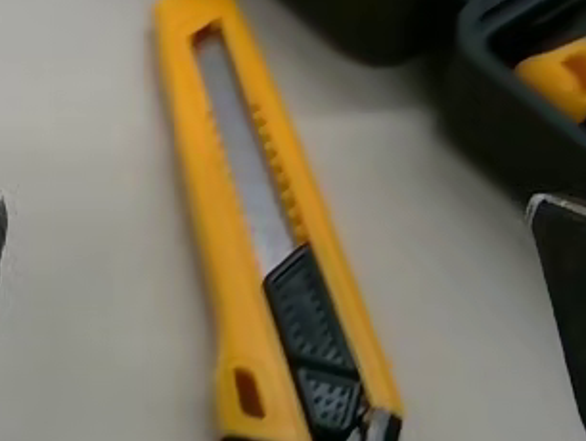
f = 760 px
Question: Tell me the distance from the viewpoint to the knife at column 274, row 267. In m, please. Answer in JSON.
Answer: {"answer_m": 0.173}

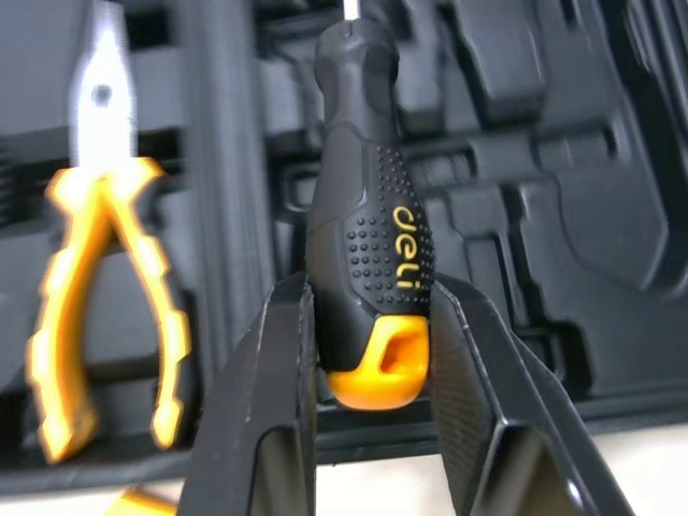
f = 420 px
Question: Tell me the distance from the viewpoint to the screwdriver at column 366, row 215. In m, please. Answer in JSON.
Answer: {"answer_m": 0.089}

